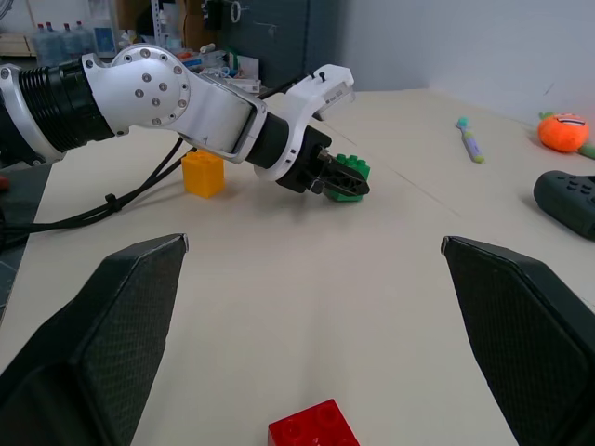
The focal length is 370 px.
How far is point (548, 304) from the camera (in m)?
0.063
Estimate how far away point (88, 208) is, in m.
0.340
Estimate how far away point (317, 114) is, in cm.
32.7
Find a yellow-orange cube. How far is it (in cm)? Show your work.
Location: (204, 173)
Edges: (184, 174), (224, 173)
Span in pixels = sqrt((224 - 184)^2 + (174 - 173)^2) = 40 px
Real span: about 4.0 cm
Distance = focal length * real span / span in pixels = 370 * 4.0 / 40 = 37.0 cm
